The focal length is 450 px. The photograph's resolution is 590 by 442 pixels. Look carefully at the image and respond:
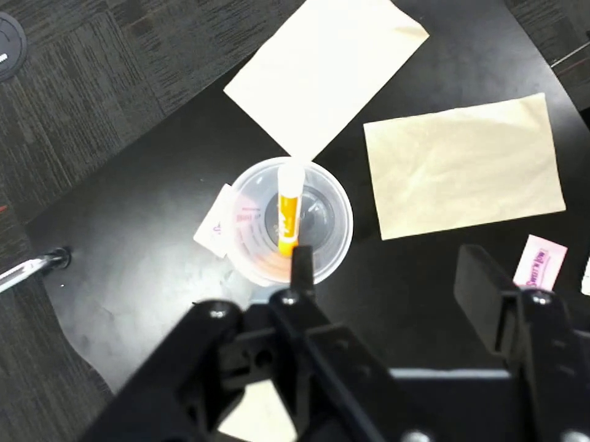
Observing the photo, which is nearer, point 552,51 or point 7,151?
point 552,51

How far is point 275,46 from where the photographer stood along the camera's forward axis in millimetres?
417

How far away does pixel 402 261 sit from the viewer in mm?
413

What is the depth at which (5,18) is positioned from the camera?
141.1 centimetres

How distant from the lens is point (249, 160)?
423mm

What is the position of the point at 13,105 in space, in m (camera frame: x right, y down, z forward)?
(-0.869, -0.357, 1.414)

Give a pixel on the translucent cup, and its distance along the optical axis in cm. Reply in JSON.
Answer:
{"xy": [341, 229], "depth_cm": 32.6}

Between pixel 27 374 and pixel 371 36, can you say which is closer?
pixel 371 36

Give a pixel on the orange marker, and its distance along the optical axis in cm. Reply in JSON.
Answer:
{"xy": [289, 215], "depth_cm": 34.8}

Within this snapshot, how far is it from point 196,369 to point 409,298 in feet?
1.130

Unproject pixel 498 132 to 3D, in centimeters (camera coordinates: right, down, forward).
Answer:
(18.2, -7.9, 40.1)

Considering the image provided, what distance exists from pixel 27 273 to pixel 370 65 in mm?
361

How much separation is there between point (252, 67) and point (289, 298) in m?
0.340

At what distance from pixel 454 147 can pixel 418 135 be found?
0.034 meters

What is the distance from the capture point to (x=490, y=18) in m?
0.401

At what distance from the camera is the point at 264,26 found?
135.4 centimetres

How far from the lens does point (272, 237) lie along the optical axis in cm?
40.0

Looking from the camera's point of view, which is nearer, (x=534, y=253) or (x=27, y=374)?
(x=534, y=253)

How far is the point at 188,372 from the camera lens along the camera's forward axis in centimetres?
9.4
